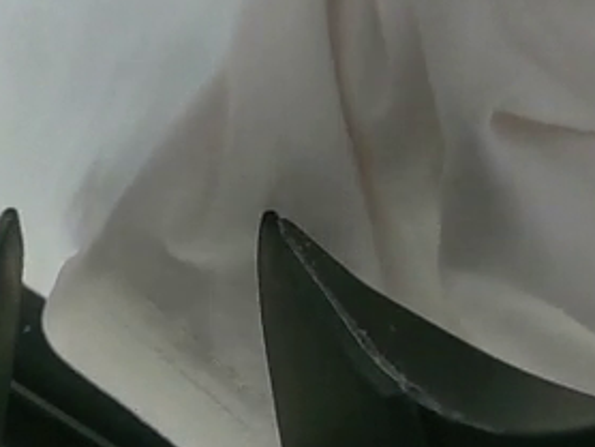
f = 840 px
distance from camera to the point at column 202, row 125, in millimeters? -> approximately 162 mm
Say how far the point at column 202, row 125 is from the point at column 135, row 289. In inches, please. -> approximately 1.5 in
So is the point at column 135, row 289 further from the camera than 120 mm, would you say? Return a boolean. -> true
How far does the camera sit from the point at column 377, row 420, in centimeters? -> approximately 7.8 cm
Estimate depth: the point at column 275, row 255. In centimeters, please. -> approximately 13.4 cm
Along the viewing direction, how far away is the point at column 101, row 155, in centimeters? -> approximately 16.5 cm
